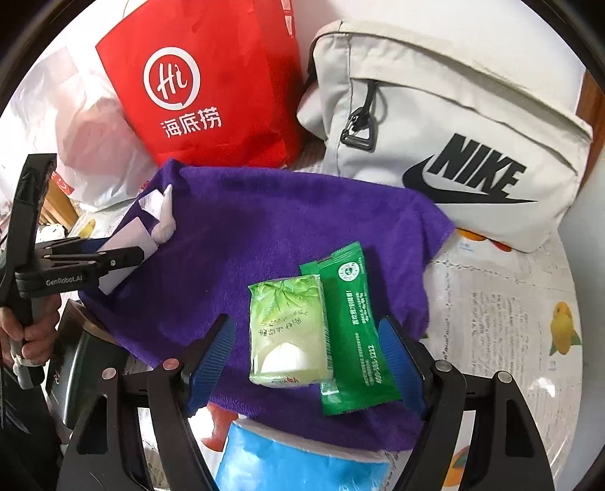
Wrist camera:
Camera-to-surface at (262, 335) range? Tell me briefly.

Maybe 14.6 cm.

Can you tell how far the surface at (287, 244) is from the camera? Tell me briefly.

Estimated at 21.7 cm.

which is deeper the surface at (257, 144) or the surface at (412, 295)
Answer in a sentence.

It's the surface at (257, 144).

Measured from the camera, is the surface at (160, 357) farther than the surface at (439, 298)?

nope

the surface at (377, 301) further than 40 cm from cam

nope

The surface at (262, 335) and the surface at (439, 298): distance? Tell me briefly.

About 14.8 cm.

